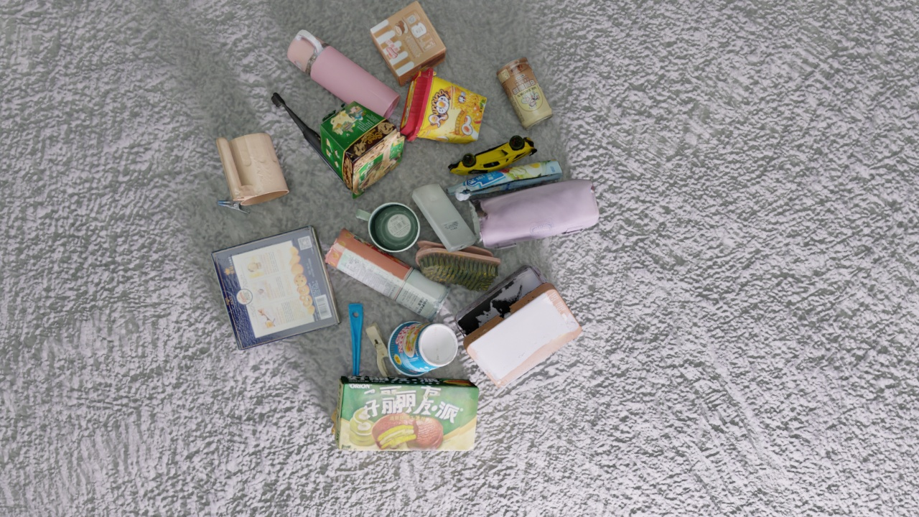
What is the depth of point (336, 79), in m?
1.089
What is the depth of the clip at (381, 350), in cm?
117.4
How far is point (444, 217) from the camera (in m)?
1.124
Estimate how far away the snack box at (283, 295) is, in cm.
115.2
